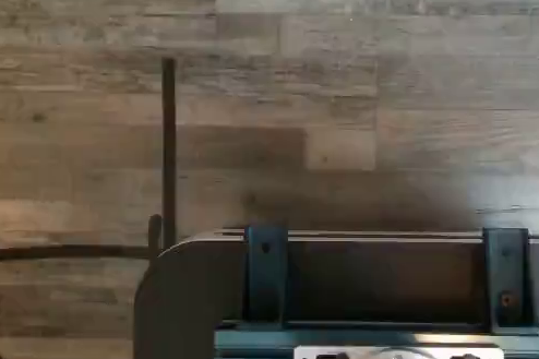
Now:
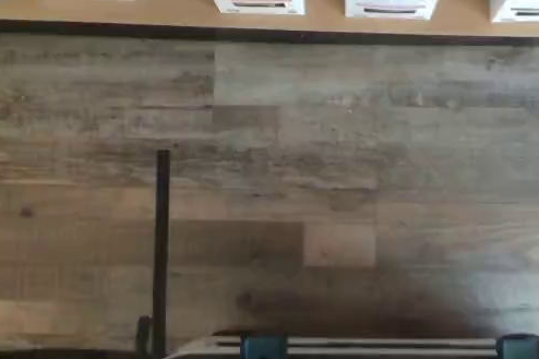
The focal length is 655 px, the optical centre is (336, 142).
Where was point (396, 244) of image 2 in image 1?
[396, 150]
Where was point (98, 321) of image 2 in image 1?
[112, 220]
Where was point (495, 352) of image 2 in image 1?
[481, 241]
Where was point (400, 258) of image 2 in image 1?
[400, 162]
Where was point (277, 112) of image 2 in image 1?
[279, 21]
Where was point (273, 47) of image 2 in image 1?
out of view
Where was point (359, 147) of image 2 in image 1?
[361, 55]
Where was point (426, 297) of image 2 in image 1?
[423, 199]
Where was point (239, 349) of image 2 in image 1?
[243, 237]
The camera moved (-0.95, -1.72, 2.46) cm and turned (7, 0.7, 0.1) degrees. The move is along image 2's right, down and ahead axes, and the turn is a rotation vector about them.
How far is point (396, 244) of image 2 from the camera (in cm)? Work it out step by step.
Match in image 1: (396, 150)
Lens distortion: small
With the camera's turn undone = (396, 150) rotated by (-7, -0.7, -0.1) degrees = (389, 230)
Parallax in y = 230 - 244 = -14 px
Pixels from centre = 230 - 142 = 88 px
Depth = (focal length * move down - pixels from centre * move ahead) / parallax = (655 * (-1.72) - 88 * 2.46) / (-14) = (-1126.6 - 216.48) / (-14) = -1343.08 / (-14) = 95.9 cm
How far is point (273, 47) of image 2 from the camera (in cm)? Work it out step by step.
Match in image 1: out of view, so can't triangulate
Depth ~ 100.4 cm
